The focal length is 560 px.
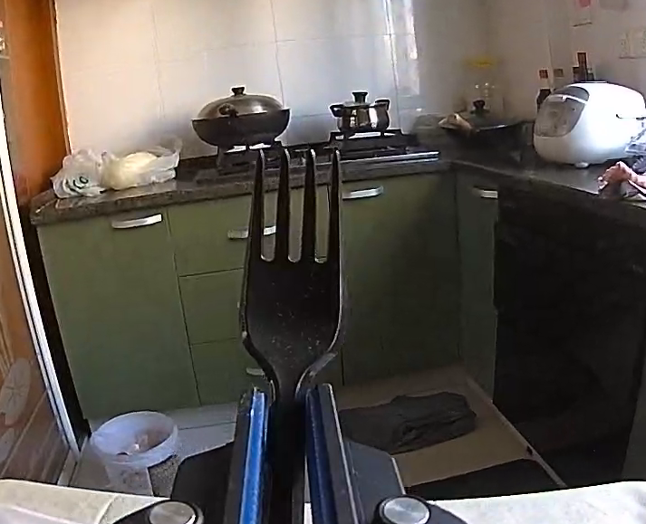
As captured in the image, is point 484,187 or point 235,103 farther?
point 235,103

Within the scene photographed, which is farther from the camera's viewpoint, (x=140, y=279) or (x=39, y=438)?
(x=140, y=279)

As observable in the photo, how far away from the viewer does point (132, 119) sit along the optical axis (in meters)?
1.962

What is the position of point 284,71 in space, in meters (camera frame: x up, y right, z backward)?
(0.722, -0.139, -2.024)

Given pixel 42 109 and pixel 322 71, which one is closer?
pixel 42 109

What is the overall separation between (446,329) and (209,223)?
2.756 feet

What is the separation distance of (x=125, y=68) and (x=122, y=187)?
55.3cm

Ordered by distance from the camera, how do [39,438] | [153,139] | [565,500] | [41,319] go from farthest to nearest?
[153,139] → [41,319] → [39,438] → [565,500]

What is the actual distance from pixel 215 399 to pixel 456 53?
63.91 inches

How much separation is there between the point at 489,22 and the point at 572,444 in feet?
5.544

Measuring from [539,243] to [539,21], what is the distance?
1062 mm

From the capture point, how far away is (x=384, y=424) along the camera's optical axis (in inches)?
65.77

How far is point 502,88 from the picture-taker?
207.4 cm

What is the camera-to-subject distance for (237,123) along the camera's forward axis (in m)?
1.681

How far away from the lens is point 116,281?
157.0 centimetres

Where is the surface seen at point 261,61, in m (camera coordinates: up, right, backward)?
(0.755, -0.223, -2.002)

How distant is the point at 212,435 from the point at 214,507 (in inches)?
67.85

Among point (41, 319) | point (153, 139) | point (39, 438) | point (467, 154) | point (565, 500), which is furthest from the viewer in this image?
point (153, 139)

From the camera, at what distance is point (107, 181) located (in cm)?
169.2

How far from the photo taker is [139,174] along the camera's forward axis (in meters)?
1.715

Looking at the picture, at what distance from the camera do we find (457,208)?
5.530 feet

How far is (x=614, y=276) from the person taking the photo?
968mm

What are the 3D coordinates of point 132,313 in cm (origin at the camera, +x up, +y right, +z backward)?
(-15.5, -57.0, -160.8)
